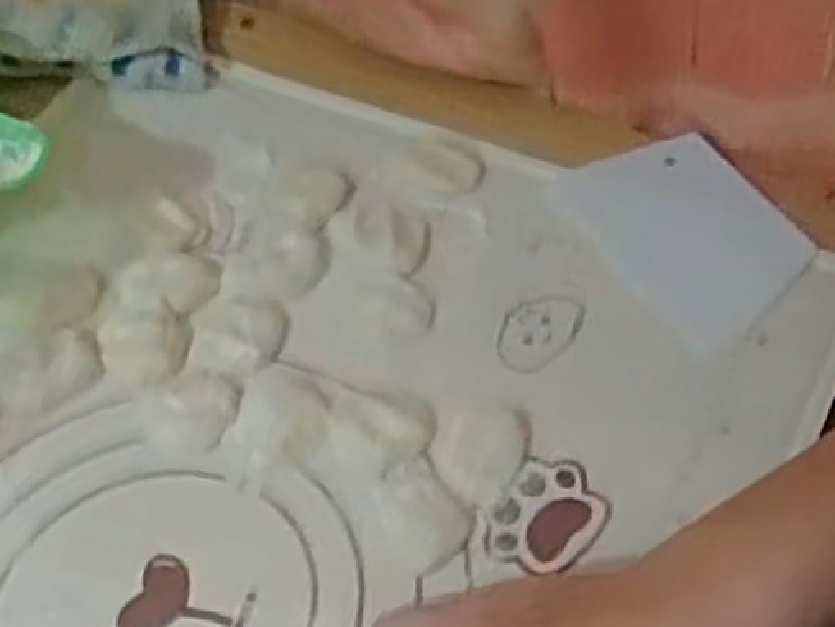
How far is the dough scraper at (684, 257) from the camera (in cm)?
56.0
